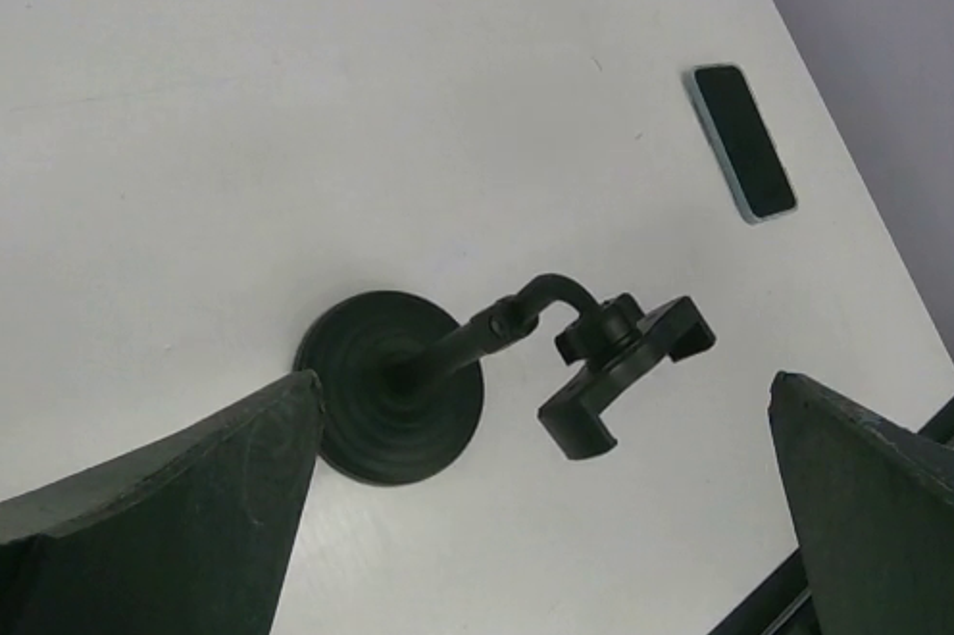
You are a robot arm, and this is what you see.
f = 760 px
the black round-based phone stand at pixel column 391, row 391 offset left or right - 0.089 m to the left
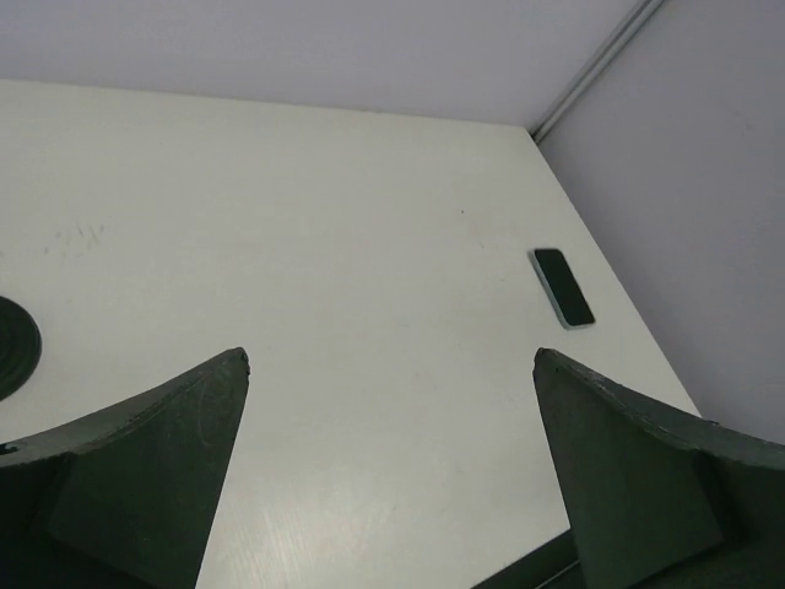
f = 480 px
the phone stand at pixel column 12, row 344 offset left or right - 0.333 m to the left
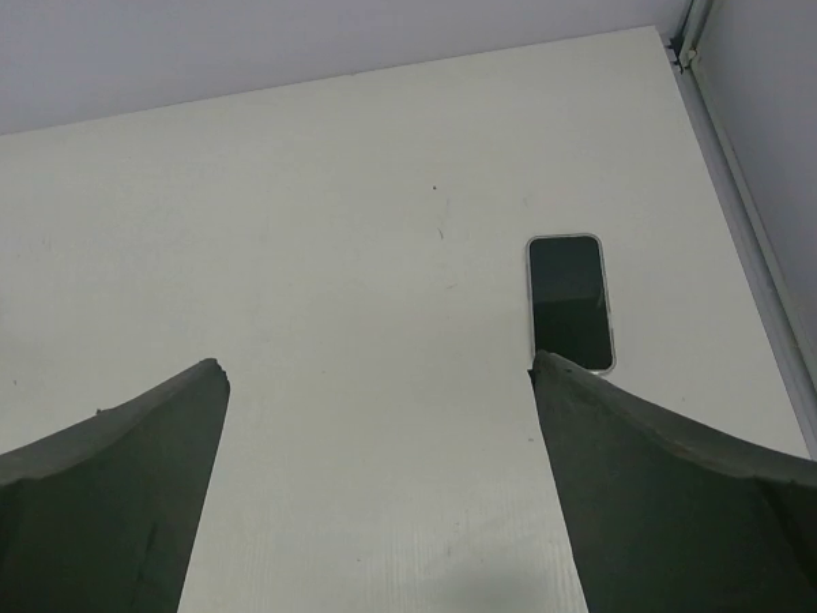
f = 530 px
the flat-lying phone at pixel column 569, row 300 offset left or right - 0.184 m to the right
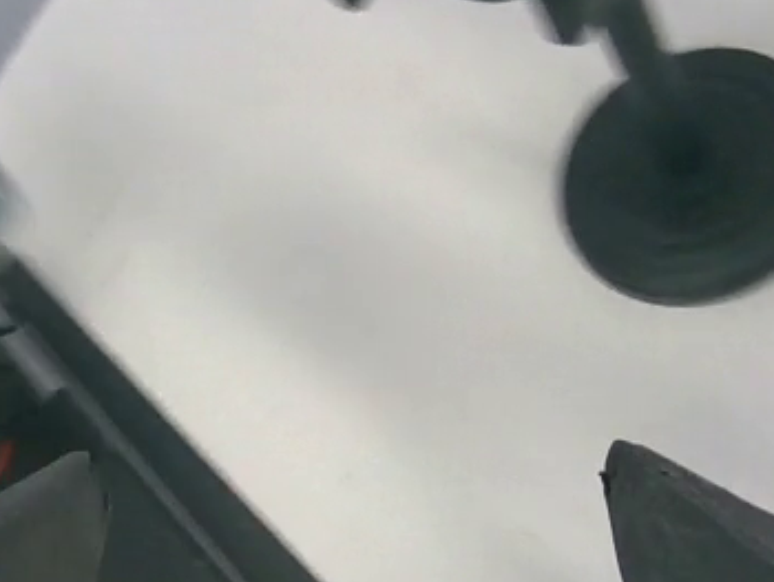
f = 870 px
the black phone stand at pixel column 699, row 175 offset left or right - 0.137 m to the right
